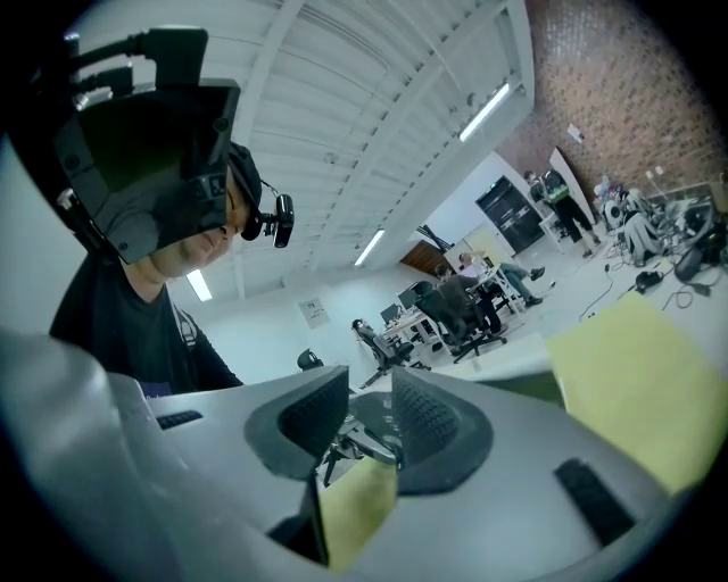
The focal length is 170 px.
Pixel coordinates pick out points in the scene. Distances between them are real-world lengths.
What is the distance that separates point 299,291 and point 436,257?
441.3 centimetres

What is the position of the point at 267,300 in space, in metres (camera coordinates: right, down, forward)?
(-2.036, 0.292, 3.316)

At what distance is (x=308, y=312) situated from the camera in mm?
3528

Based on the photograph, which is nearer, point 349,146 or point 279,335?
point 349,146

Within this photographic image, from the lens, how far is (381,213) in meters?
3.59

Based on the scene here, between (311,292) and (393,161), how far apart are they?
3.07m

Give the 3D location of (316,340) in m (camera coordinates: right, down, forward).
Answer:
(-0.973, 1.087, 3.314)

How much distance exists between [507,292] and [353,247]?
341.9 cm

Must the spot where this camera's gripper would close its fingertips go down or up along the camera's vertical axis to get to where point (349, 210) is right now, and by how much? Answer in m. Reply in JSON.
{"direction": "up", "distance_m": 1.453}

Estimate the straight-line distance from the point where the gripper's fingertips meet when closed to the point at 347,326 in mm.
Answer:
3830

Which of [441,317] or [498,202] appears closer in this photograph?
[441,317]

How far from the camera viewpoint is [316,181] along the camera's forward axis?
2045mm

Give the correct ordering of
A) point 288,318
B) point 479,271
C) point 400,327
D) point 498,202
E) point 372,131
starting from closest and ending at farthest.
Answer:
point 372,131
point 479,271
point 400,327
point 288,318
point 498,202

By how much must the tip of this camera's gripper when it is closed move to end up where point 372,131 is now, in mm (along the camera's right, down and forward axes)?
(102, -2009, 1610)

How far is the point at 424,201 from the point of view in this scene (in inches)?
141.32

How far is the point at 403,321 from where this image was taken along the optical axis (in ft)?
10.52

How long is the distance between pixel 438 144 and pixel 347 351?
439.5cm

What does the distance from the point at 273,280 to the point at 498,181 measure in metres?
9.53

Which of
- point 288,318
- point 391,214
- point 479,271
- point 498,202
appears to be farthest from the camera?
point 498,202

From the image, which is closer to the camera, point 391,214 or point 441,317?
point 441,317

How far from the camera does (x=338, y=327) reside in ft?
12.12

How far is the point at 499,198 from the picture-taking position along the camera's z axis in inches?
241.44

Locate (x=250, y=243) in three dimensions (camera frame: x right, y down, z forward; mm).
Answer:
(-1766, -666, 2333)

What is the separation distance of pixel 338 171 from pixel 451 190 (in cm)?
260.9

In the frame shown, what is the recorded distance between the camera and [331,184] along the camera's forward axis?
7.323ft

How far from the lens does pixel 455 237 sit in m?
6.59

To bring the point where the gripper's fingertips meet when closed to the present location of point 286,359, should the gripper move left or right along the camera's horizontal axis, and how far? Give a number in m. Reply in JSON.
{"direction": "left", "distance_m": 1.477}
